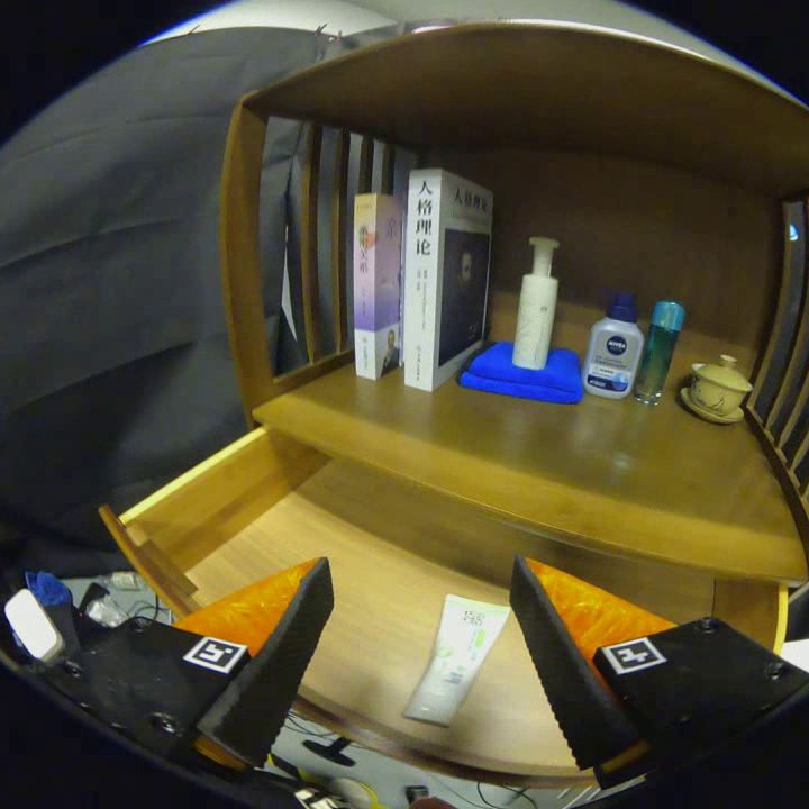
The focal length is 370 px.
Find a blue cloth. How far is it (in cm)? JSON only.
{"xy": [550, 383], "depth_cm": 37.3}
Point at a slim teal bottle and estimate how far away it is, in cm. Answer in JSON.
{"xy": [664, 333], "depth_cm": 33.4}
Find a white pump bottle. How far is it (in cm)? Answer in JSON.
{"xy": [539, 284], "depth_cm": 37.6}
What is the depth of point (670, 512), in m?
0.221
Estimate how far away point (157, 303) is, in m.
0.608
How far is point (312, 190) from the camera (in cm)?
29.6
